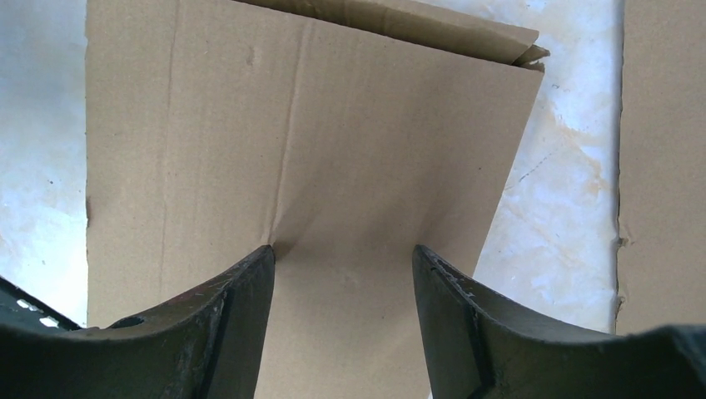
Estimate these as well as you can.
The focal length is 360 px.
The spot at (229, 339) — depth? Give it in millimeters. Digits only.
89
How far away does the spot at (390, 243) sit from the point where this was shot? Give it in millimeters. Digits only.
148
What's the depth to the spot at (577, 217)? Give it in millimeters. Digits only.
172
